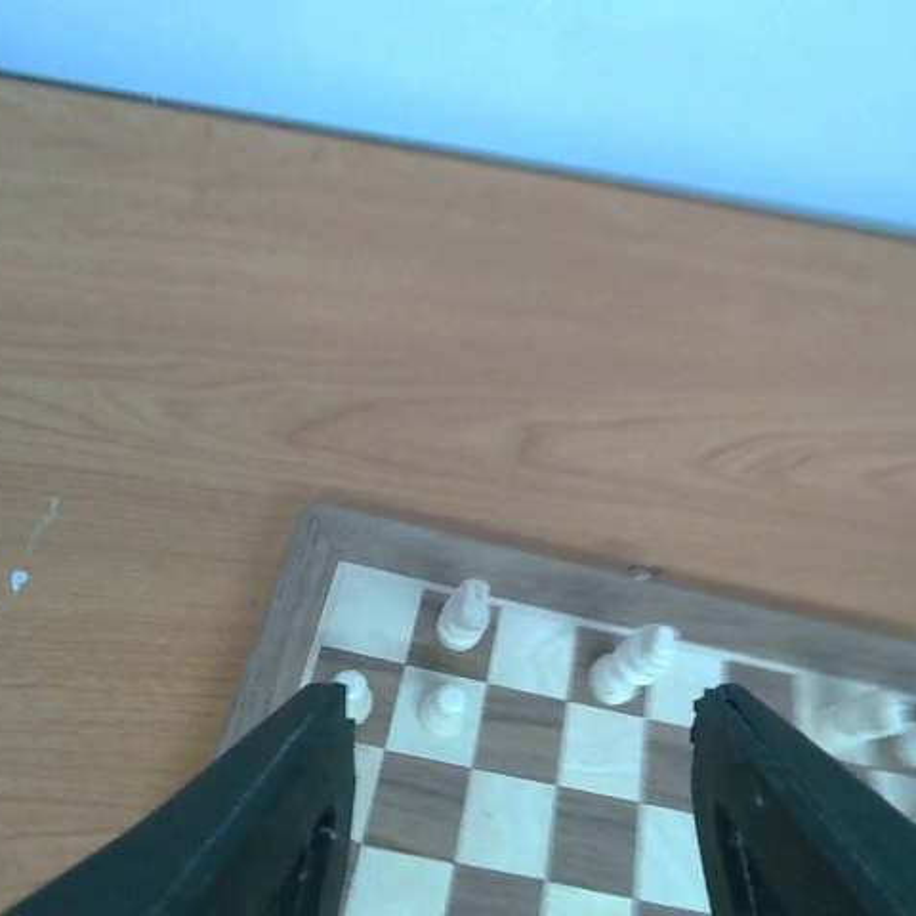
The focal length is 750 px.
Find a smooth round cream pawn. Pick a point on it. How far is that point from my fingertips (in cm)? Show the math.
Where the fingertips would meet: at (525, 733), depth: about 9.5 cm
Smooth round cream pawn: at (441, 710), depth: about 26.0 cm
Ahead = object depth - fingertip depth = 26.0 - 9.5 = 16.5 cm
Right of the fingertips: about -2.7 cm
Down from the fingertips: about 5.2 cm
Distance = sqrt(ahead^2 + right^2 + down^2) = sqrt(16.5^2 + (-2.7)^2 + 5.2^2) = 17.5 cm
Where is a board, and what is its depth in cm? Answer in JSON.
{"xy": [552, 810], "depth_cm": 25.4}
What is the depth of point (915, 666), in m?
0.311
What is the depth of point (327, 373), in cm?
35.6
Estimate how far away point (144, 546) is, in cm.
29.7
